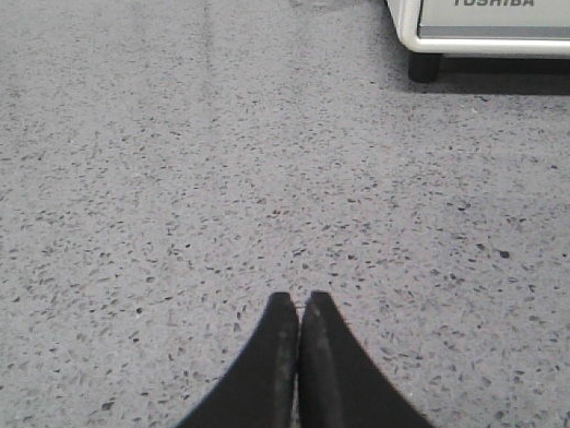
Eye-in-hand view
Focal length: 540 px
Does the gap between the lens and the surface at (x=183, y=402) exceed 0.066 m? Yes.
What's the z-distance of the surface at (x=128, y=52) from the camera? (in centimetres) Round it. About 36 cm.
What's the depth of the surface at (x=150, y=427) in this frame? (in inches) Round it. About 6 in.
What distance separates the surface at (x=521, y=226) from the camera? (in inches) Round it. About 8 in.
